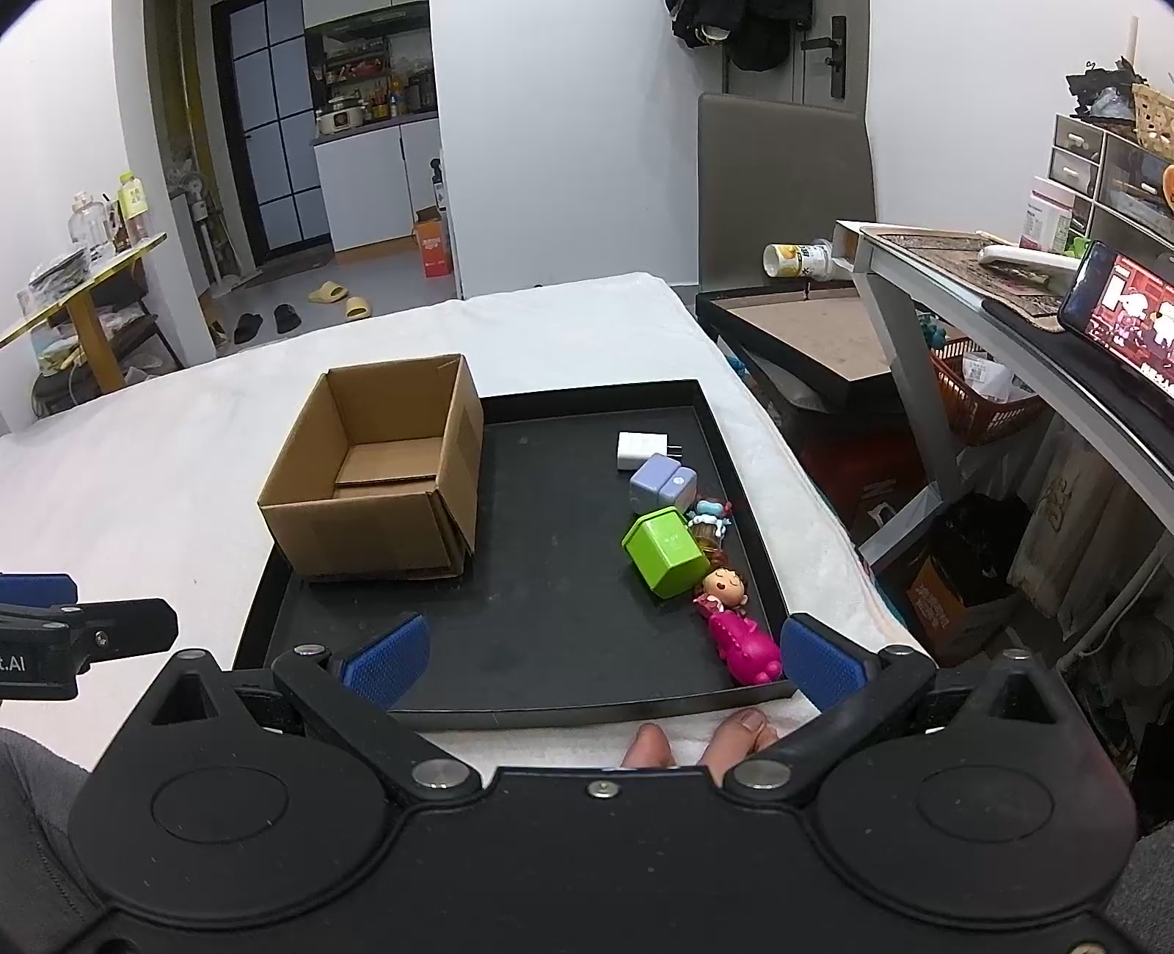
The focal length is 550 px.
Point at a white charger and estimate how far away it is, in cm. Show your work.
Pixel: (643, 450)
Edge pixels: (617, 450), (679, 453)
Apparent size = √((679 − 617)² + (453 − 450)²) = 62 px
Real size ≈ 6.2 cm
Depth = focal length × real size ÷ apparent size = 550 × 6.2 ÷ 62 = 55.0 cm
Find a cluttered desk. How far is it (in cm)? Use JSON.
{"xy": [1026, 323], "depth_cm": 26.9}
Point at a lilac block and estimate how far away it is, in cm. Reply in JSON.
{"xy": [660, 484], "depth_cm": 45.1}
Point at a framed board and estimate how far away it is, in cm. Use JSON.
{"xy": [808, 329], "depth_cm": 80.6}
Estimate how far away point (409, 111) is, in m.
2.39
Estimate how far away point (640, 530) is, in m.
0.41
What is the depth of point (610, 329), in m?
0.76
